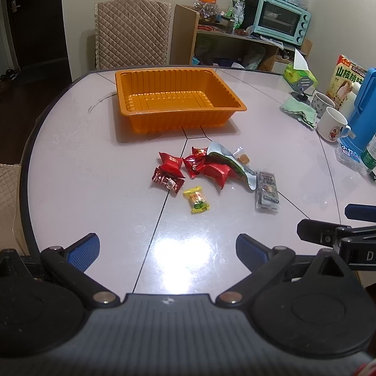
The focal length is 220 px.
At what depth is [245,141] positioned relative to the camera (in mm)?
487

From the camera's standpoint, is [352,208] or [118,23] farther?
[118,23]

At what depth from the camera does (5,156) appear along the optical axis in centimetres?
120.4

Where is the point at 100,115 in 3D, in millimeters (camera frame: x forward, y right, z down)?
(470, -208, -176)

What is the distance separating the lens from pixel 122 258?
0.293 meters

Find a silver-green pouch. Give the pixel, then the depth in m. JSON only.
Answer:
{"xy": [229, 162], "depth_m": 0.382}

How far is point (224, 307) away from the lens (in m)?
0.058

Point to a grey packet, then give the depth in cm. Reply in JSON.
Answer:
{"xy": [268, 191], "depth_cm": 37.8}

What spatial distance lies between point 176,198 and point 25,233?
272 mm

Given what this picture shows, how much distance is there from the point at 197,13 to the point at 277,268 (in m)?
1.204

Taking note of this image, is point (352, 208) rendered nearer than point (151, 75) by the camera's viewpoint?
Yes

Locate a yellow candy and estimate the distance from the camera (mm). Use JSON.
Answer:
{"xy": [197, 200], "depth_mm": 356}

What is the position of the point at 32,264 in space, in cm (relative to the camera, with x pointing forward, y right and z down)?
(7.4, -6.9, 3.6)

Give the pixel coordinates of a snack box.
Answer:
(347, 78)

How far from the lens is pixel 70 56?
113.9 cm

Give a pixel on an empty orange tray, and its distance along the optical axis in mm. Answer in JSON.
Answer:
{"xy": [179, 98], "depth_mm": 551}

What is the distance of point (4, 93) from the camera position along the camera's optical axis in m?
1.667

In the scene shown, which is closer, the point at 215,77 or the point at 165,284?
the point at 165,284

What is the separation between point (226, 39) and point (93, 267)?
170.5 centimetres

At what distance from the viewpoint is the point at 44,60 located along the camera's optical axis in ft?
6.861

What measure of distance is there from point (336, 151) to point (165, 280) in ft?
1.981

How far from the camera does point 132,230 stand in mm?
322
